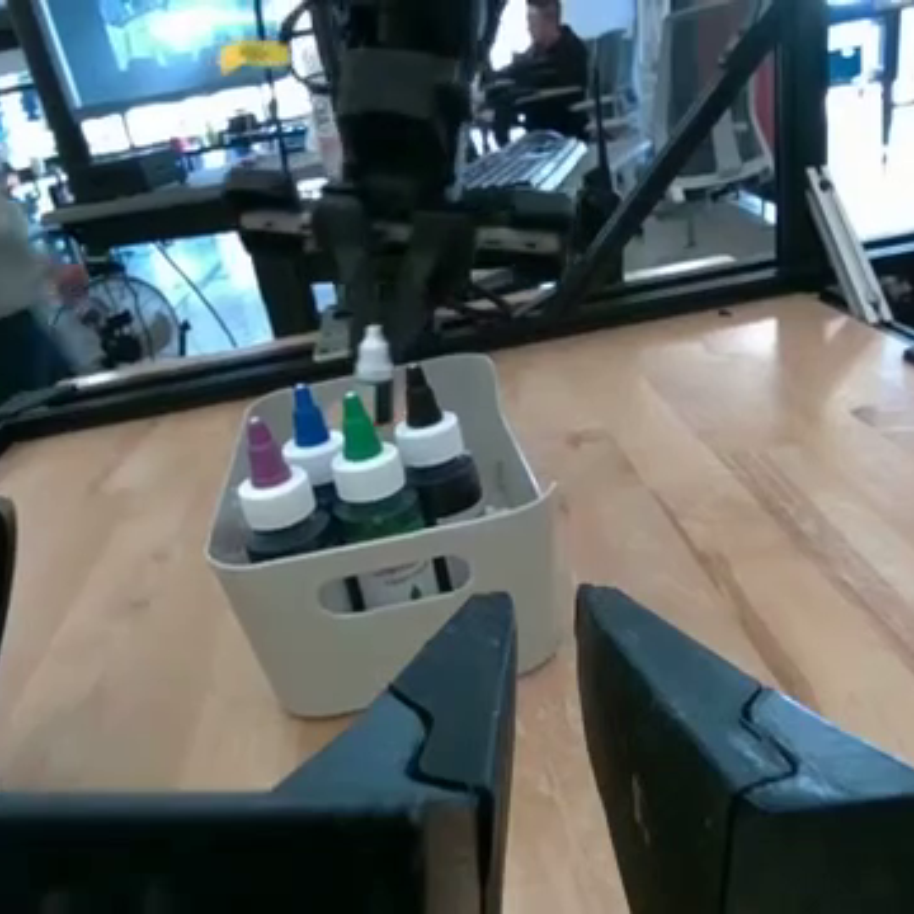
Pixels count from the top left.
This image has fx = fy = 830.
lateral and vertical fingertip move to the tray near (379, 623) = Left 4.2 cm / down 11.0 cm.
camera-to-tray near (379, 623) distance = 31.9 cm.
